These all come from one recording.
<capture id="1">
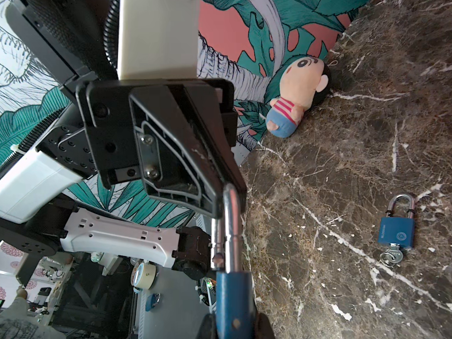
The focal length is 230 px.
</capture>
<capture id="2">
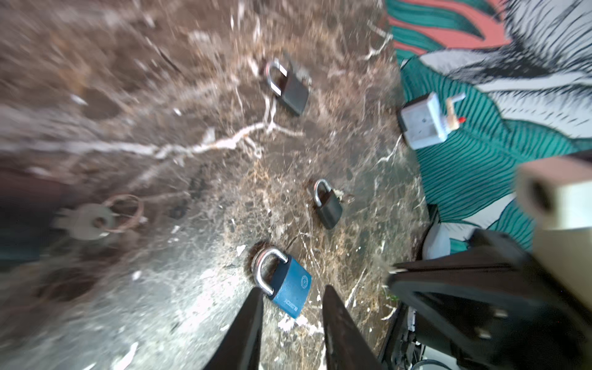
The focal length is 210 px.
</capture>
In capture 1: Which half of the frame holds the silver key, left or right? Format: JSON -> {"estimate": "right"}
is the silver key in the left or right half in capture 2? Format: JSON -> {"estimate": "left"}
